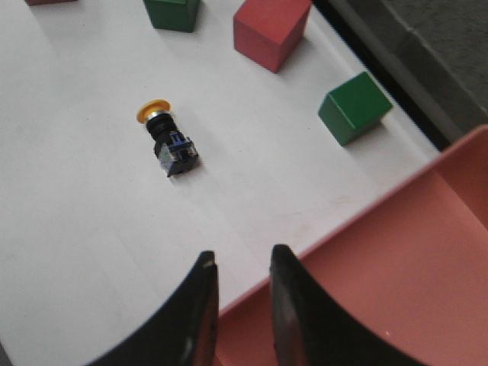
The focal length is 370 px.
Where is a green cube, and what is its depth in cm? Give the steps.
Location: (353, 108)
Endpoints: (328, 127), (379, 89)
Span in pixels = sqrt((379 - 328)^2 + (127 - 89)^2) = 64 px
True span ≈ 6.4 cm
Distance = focal length * true span / span in pixels = 370 * 6.4 / 64 = 37.0 cm
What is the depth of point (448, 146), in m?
0.406
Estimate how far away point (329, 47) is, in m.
0.447
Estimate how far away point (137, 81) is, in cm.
43.5
